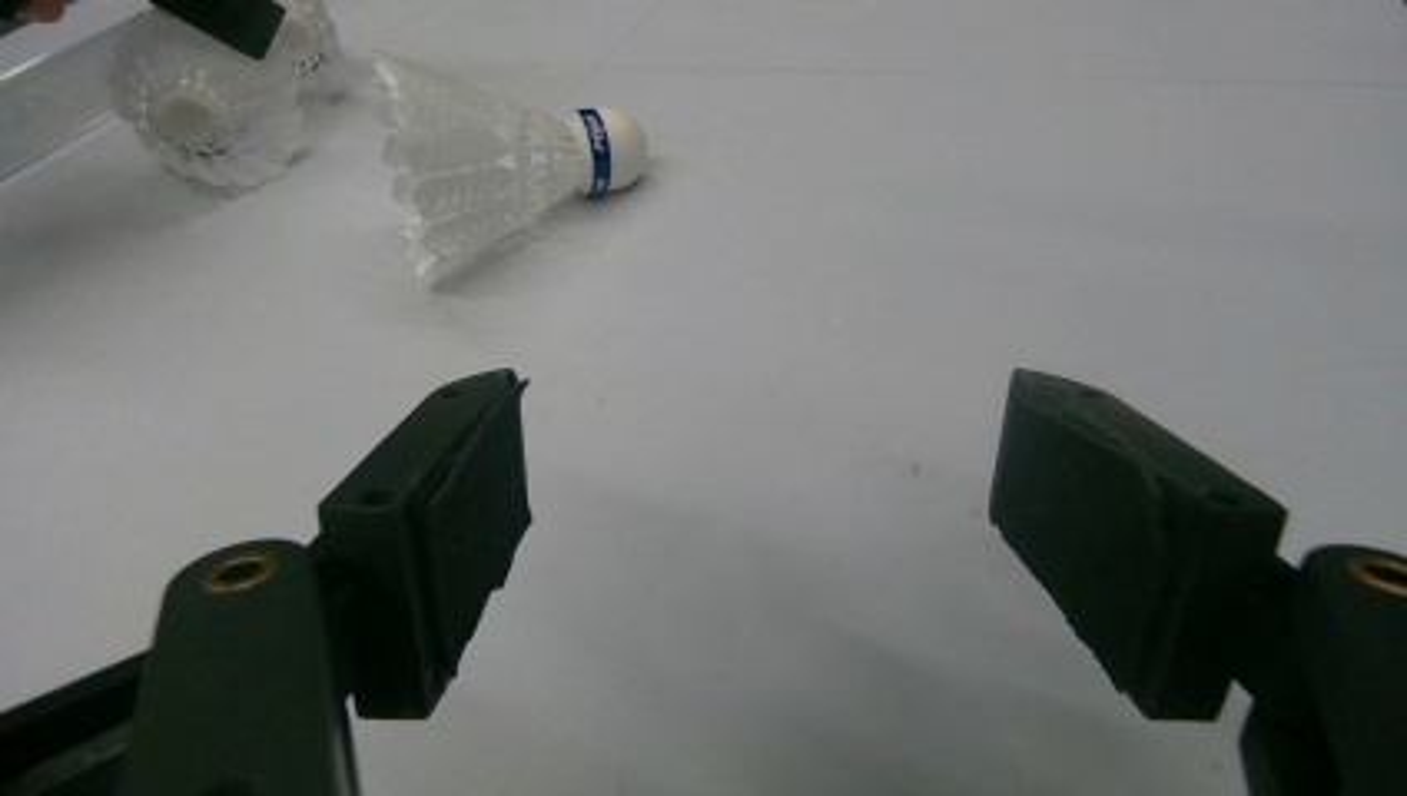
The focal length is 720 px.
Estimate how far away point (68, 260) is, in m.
0.266
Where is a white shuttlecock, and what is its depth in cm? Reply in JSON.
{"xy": [207, 101], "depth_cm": 26.8}
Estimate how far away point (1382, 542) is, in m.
0.120
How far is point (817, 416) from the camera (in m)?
0.157
